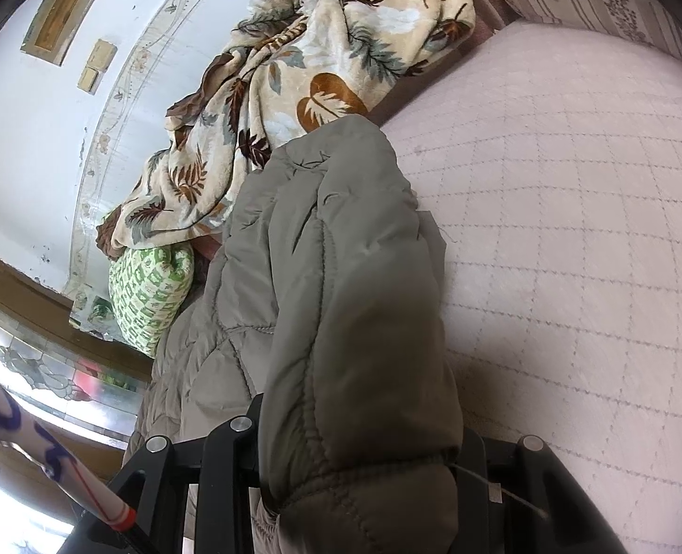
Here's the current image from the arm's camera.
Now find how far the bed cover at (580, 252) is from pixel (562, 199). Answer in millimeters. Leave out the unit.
47
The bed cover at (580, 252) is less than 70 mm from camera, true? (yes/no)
No.
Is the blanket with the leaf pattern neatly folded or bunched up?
The blanket is bunched up.
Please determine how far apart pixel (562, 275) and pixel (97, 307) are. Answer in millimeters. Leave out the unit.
1382
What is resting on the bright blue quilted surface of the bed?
The quilted surface of the bed is pale pink rather than bright blue, and a grey-brown quilted item is resting on it.
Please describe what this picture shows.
A black gripper is positioned at a grey-brown quilted item on a bed with a pale pink quilted surface, with a leaf-patterned blanket and a green and white patterned item lying beyond it.
